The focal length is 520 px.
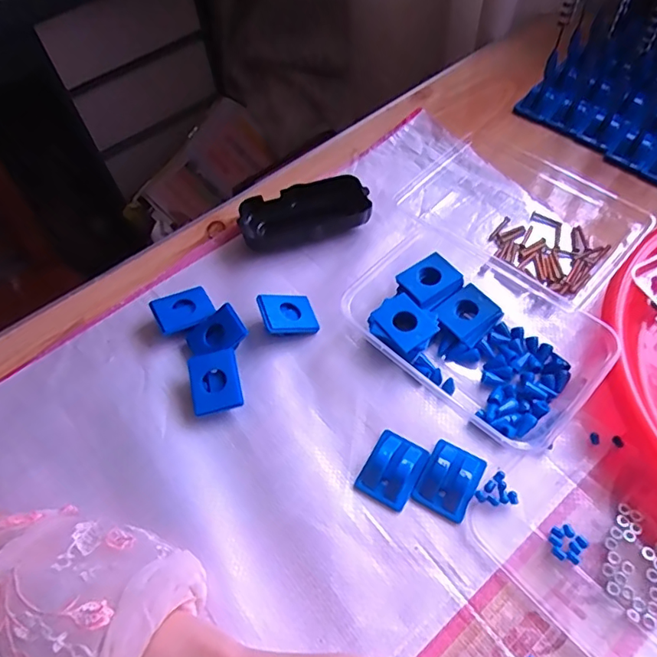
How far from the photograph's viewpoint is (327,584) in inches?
12.04

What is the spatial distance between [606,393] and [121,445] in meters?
0.331

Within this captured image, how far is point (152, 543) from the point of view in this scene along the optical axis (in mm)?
293

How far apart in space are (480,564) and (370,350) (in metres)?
0.163

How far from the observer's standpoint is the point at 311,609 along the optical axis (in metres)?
0.300

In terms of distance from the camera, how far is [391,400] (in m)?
0.369

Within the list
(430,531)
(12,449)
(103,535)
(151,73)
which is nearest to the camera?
(103,535)

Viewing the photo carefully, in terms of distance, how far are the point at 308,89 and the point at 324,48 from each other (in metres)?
0.093

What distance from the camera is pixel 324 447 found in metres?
0.353

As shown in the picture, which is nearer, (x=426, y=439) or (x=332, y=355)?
(x=426, y=439)

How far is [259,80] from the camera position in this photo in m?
1.178

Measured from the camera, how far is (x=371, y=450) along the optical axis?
348mm

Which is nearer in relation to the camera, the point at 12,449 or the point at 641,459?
the point at 641,459

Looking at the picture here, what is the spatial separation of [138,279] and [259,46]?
89.8 cm

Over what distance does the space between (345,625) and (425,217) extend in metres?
0.322

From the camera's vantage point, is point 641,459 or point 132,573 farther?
point 641,459

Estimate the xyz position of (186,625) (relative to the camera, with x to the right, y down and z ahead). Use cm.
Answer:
(-7.1, 14.7, 25.9)

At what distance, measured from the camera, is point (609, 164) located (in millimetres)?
492

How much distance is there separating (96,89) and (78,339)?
0.823m

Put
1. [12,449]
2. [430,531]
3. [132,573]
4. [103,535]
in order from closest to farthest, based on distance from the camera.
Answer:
[132,573]
[103,535]
[430,531]
[12,449]

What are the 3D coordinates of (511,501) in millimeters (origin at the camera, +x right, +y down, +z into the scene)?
(112, 106, 320)

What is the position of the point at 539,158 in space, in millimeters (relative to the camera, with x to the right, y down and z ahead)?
(205, -166, 507)

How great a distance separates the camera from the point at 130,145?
3.819 feet
